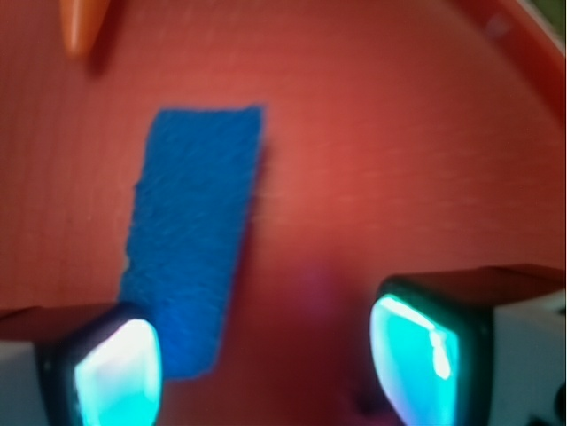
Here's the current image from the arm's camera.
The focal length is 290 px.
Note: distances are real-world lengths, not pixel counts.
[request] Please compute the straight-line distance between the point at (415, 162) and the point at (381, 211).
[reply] ~2.1 centimeters
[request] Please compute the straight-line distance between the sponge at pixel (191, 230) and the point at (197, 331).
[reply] ~3.0 centimeters
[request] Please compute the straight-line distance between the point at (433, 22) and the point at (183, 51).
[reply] ~9.1 centimeters
